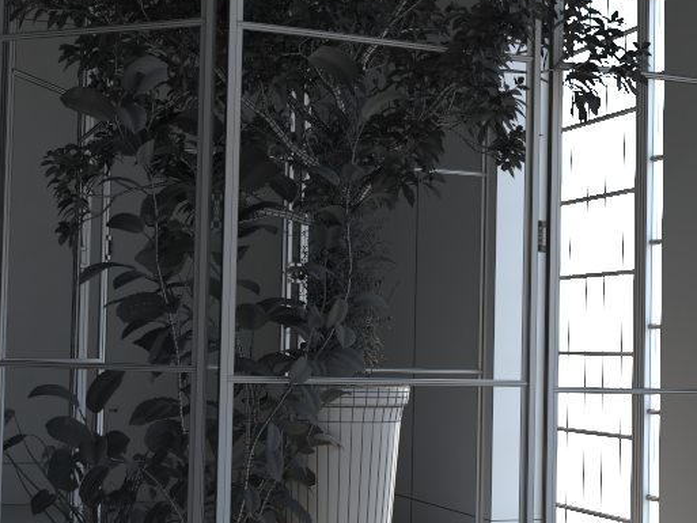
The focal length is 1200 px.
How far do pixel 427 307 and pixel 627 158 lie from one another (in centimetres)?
173

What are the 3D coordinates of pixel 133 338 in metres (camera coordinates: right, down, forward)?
(-1.71, 0.62, 9.52)

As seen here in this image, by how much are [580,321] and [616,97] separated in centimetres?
121

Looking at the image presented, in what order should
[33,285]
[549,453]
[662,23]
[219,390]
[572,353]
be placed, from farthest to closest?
[33,285], [572,353], [662,23], [549,453], [219,390]

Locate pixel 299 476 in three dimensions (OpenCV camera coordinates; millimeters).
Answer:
(-186, 817, 4557)

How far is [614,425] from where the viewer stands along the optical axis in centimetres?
632

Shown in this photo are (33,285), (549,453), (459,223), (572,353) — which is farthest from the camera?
(33,285)

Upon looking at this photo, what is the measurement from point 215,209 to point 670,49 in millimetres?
2367

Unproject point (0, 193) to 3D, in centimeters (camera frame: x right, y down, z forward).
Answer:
(-130, -25, 445)

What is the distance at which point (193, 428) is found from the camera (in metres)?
3.72

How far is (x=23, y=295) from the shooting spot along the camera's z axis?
920 centimetres

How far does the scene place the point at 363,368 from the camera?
12.6 feet

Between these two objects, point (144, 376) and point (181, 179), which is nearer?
point (181, 179)

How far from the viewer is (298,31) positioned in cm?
389

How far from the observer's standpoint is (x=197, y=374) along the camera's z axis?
12.2ft

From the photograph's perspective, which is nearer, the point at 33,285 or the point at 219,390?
the point at 219,390

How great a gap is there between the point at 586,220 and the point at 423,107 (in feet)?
8.00

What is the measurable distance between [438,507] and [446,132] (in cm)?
228

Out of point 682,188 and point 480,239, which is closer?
point 682,188

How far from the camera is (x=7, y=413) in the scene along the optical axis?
4.94 metres

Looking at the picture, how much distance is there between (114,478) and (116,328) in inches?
47.0

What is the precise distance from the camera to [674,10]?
203 inches

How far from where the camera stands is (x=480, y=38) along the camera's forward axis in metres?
4.04
